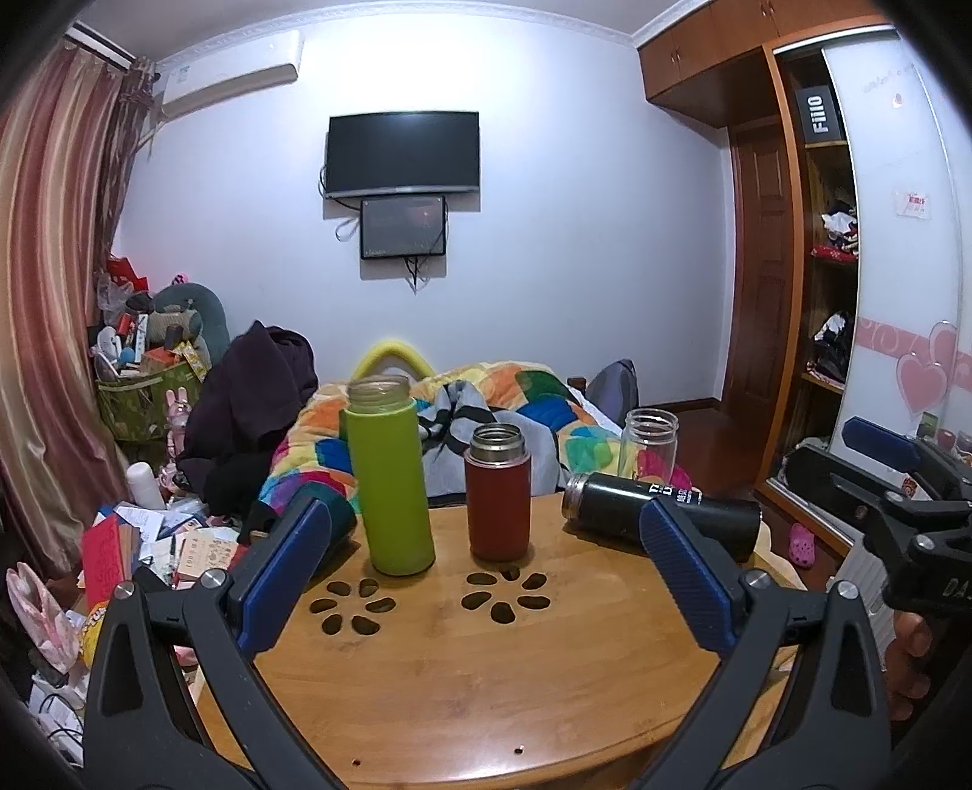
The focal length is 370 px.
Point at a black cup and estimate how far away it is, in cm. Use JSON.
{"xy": [614, 509], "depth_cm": 34.3}
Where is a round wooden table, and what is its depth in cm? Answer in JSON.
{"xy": [486, 687], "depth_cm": 19.7}
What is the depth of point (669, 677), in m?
0.183
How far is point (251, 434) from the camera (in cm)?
81.0
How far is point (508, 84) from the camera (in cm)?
148.0
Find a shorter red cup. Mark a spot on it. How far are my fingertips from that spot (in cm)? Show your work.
Where the fingertips would meet: pixel (485, 490), depth ≈ 13.1 cm
Shorter red cup: pixel (497, 494), depth ≈ 31.8 cm
Ahead = object depth − fingertip depth = 31.8 − 13.1 = 18.7 cm
Right of the fingertips ≈ 1.0 cm
Down from the fingertips ≈ 5.3 cm
Total distance = √(ahead² + right² + down²) = √(18.7² + 1.0² + 5.3²) = 19.5 cm
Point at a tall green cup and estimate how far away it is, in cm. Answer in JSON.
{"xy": [392, 480], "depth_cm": 29.3}
